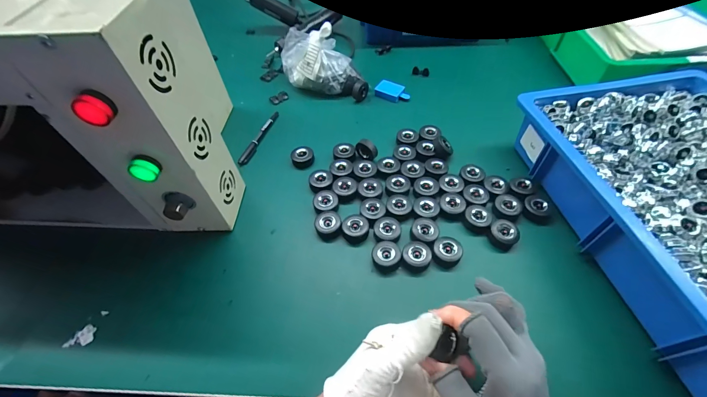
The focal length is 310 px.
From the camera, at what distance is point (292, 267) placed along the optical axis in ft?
1.37

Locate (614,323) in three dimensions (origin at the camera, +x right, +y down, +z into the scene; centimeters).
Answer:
(30.3, 14.6, 35.9)

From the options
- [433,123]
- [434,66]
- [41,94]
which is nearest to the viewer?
[41,94]

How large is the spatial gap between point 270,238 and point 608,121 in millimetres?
497

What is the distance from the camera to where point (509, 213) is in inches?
17.12

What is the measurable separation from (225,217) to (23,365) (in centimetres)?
25.9

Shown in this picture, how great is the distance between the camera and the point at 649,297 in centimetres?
32.3

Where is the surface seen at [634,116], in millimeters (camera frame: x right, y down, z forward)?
(394, -115, 433)

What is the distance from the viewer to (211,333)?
0.36 m

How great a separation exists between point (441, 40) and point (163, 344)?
0.79 metres

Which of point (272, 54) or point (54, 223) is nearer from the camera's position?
point (54, 223)

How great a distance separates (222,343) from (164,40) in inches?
12.90

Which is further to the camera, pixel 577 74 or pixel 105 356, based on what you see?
pixel 577 74

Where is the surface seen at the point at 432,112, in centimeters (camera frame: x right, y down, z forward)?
(15.0, -16.5, 58.8)

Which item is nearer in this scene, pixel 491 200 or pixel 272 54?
pixel 491 200

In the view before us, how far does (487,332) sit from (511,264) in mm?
207

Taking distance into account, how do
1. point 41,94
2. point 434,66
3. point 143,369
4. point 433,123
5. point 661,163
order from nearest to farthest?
1. point 41,94
2. point 143,369
3. point 661,163
4. point 433,123
5. point 434,66

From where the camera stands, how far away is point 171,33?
0.996ft

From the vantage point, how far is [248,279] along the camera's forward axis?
1.321ft

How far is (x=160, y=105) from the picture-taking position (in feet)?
0.94

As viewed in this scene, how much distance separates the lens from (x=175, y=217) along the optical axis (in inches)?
14.71

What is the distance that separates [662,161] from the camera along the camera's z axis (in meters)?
0.41

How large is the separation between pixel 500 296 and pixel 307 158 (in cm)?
34.8
